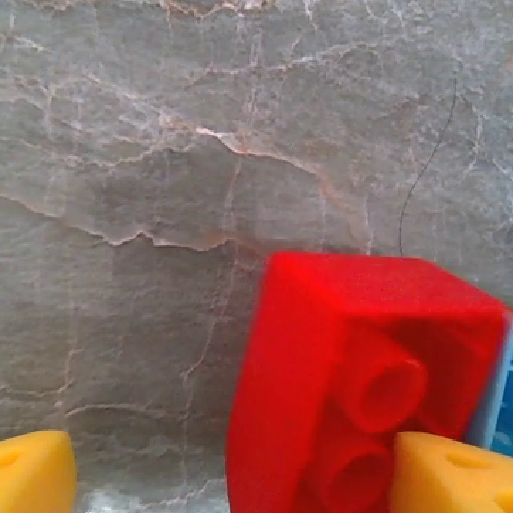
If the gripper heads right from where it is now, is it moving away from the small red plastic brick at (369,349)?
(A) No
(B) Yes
A
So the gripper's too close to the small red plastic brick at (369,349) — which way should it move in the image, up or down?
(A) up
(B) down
B
